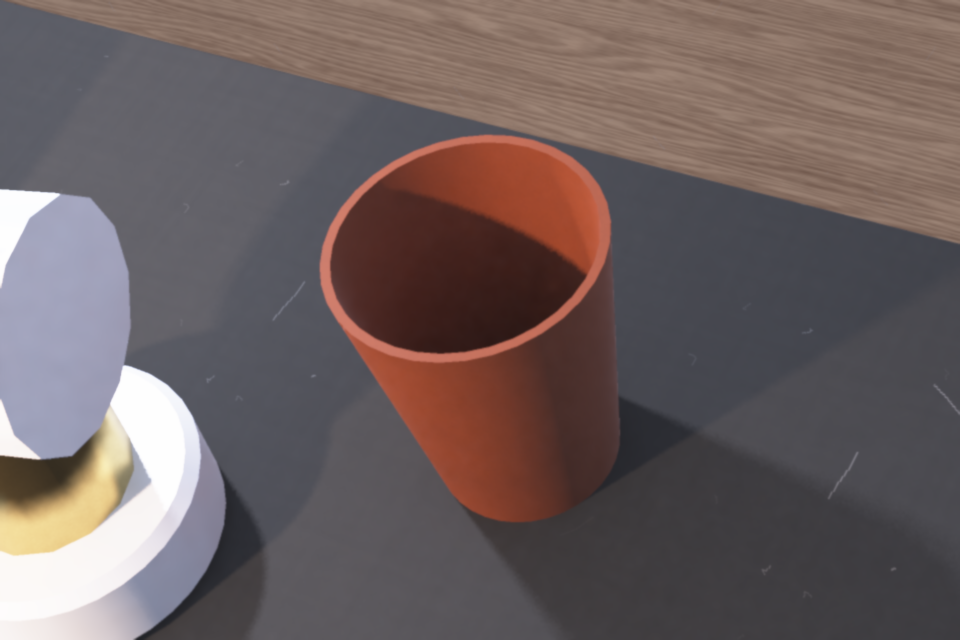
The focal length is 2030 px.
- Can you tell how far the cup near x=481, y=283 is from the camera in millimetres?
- Estimated at 650 millimeters.
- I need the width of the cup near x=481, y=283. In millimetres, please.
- Somewhere near 80 millimeters.
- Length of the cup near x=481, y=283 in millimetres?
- I'd put the cup near x=481, y=283 at 120 millimeters.
